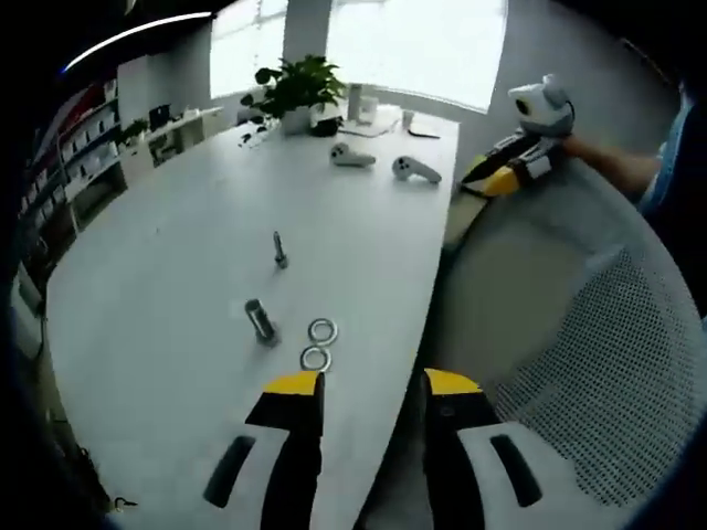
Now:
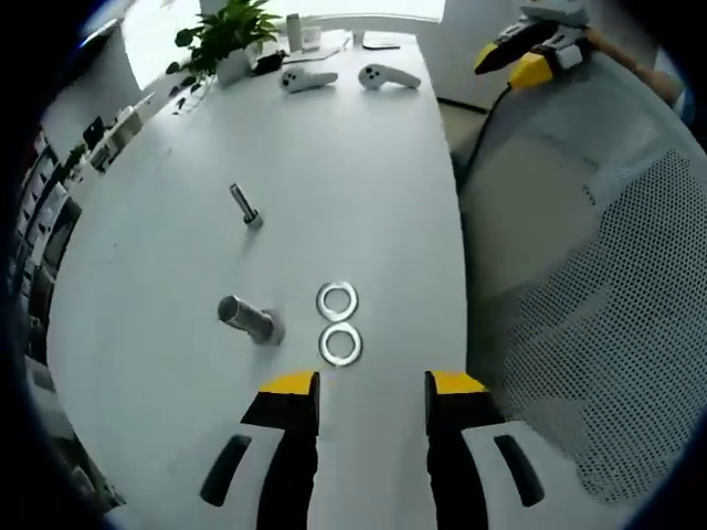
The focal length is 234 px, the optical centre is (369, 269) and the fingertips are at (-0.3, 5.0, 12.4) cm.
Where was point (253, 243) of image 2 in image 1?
[277, 277]
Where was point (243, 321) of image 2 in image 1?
[258, 319]
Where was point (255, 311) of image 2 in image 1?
[267, 318]
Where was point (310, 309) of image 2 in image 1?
[303, 332]
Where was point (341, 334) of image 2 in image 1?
[318, 354]
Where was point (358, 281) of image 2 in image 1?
[342, 320]
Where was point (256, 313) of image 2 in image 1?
[268, 319]
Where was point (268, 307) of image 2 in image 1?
[275, 321]
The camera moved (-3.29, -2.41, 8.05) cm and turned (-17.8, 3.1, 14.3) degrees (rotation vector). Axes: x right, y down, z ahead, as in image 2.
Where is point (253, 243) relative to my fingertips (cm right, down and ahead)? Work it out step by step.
Match in image 1: (277, 277)
Lens distortion: too large to triangulate
Depth by eye ≈ 22.5 cm
Right of the camera ≈ -12.3 cm
Down from the camera ≈ -2.7 cm
From the fingertips = (right, down, depth) - fingertips = (-12.3, -2.7, 22.5) - (-0.3, 5.0, 12.4) = (-12.0, -7.7, 10.1) cm
Would closing now pinch that exact spot? no
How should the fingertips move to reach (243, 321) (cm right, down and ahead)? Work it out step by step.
Match in image 1: (258, 319)
Lens distortion: too large to triangulate
Depth by eye ≈ 13.8 cm
Right of the camera ≈ -8.4 cm
Down from the camera ≈ 3.5 cm
From the fingertips = (right, down, depth) - fingertips = (-8.4, 3.5, 13.8) - (-0.3, 5.0, 12.4) = (-8.1, -1.5, 1.4) cm
Would closing now pinch that exact spot? no
